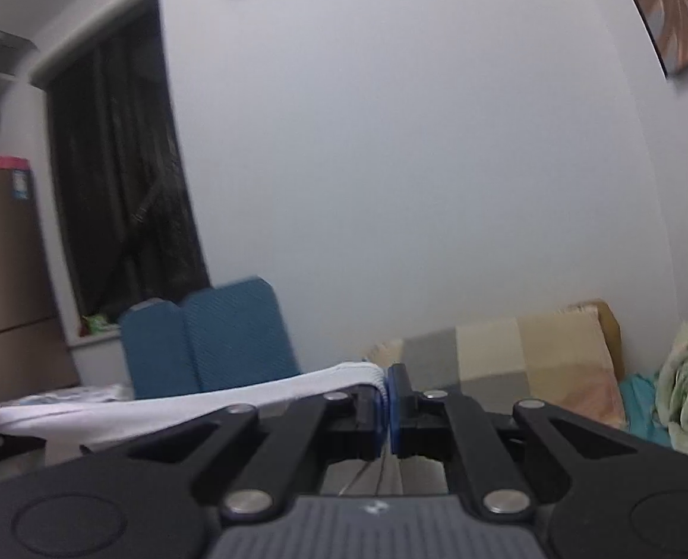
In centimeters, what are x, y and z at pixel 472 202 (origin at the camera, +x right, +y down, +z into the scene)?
(38.5, -23.4, 128.1)

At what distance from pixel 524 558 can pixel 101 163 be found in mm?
2169

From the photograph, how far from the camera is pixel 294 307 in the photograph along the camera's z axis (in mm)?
1497

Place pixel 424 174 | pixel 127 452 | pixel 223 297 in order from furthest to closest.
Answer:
pixel 223 297 > pixel 424 174 > pixel 127 452

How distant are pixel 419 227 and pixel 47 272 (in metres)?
1.79

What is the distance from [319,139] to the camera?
1.41 m

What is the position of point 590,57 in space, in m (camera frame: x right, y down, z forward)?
(0.768, -0.705, 1.111)

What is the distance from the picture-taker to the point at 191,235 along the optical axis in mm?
1674

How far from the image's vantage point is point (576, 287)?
3.945 ft

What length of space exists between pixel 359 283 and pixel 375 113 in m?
0.55

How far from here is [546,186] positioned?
120.7 centimetres

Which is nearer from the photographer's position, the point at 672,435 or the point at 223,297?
the point at 672,435

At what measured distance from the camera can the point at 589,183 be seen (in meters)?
1.16

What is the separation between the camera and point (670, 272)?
1.10m

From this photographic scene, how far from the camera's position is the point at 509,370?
1.05 metres

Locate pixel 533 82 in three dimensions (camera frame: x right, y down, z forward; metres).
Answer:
(0.579, -0.615, 1.182)

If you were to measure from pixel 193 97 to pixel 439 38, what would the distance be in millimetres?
928

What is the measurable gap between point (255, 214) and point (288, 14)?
0.75 meters

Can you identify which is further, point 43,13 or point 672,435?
point 43,13

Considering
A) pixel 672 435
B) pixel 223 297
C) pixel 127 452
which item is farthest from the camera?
pixel 223 297

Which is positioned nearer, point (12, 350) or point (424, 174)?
point (424, 174)

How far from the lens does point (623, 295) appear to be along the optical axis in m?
1.16

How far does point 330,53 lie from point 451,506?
60.31 inches
